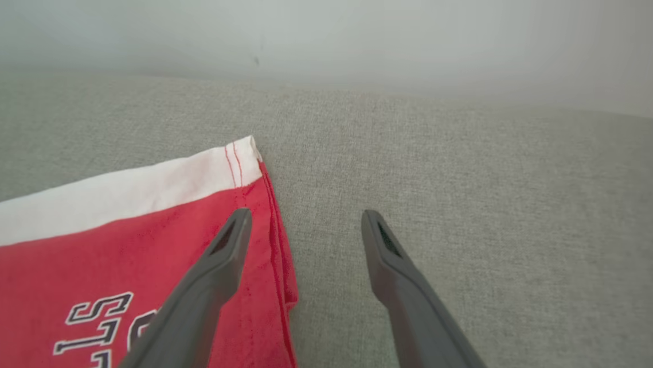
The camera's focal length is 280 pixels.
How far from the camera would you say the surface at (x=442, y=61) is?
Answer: Looks like 34cm.
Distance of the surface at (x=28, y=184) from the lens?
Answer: About 16cm from the camera.
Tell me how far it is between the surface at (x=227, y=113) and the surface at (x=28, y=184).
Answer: approx 13cm
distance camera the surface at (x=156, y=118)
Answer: Close to 18cm.
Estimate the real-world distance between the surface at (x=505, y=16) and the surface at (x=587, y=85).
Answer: That's roughly 14cm.
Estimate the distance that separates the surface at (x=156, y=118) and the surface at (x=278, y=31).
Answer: Best guess: 22cm.
